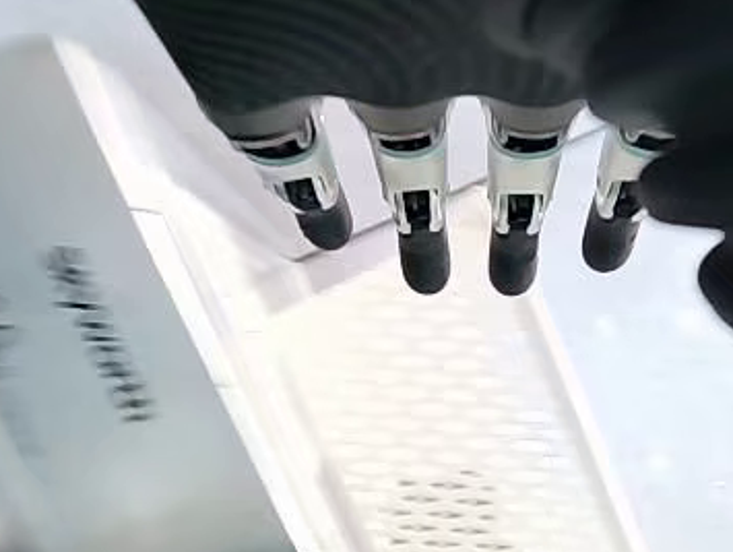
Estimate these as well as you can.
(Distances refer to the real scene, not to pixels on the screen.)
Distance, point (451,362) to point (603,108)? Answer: 28.1 centimeters
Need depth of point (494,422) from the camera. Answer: 34.2 centimeters
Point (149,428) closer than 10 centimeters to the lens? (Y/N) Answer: N
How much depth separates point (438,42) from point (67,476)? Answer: 16.3 centimeters
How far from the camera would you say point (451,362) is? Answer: 34.4 centimeters
